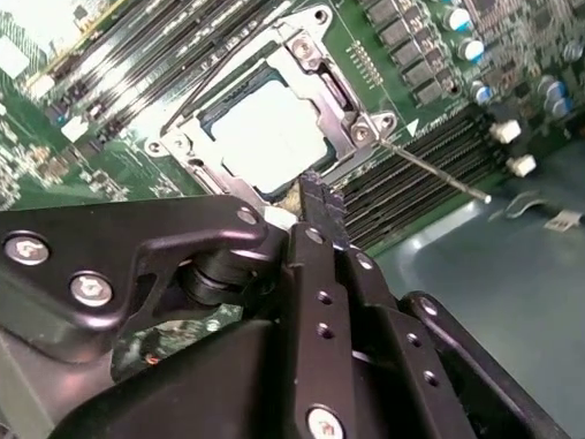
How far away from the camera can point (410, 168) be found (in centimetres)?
22.7

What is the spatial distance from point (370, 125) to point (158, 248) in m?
0.146

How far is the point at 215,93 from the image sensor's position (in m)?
0.201

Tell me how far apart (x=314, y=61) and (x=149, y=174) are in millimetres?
94

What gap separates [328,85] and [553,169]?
116mm

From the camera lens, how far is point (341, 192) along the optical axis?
231mm

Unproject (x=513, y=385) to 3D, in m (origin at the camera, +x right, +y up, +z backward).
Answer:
(0.048, -0.036, -0.100)

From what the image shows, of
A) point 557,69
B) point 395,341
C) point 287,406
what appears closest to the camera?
point 287,406

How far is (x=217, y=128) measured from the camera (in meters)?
0.204

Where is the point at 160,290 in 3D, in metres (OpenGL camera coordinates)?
(-0.029, -0.016, -0.099)

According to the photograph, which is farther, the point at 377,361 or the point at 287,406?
the point at 377,361

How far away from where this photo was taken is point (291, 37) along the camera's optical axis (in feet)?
0.625

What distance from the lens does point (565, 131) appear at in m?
0.224

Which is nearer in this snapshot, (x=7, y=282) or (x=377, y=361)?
(x=7, y=282)

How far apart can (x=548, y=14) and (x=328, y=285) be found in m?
0.172

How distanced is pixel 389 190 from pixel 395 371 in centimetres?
15.6

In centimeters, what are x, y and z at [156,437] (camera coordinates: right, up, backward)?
(-1.7, -2.8, -5.6)

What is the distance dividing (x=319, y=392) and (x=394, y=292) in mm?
170

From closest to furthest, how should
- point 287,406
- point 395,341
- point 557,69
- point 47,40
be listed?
point 287,406
point 395,341
point 47,40
point 557,69

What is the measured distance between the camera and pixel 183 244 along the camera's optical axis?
3.65 inches

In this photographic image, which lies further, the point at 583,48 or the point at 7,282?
the point at 583,48

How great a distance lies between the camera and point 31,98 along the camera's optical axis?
20.0cm

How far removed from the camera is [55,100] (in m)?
0.186
